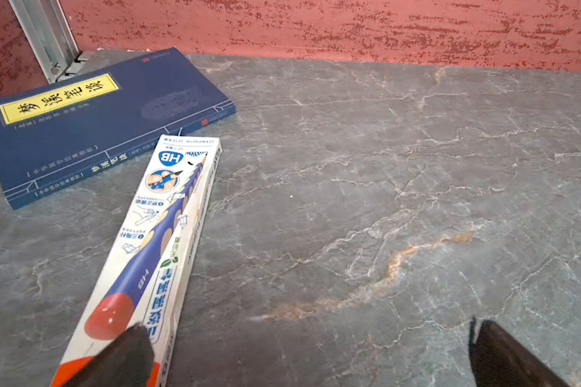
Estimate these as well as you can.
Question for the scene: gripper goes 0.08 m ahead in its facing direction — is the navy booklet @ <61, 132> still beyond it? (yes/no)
yes
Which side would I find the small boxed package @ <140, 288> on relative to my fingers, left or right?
left
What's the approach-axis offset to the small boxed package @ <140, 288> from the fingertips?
72 mm
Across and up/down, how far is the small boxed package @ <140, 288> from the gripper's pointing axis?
97 mm to the left, 60 mm down
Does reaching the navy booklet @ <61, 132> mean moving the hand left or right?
left
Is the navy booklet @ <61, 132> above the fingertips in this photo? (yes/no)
yes
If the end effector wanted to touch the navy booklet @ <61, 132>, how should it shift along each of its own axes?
210 mm to the left, 23 mm down, 193 mm forward
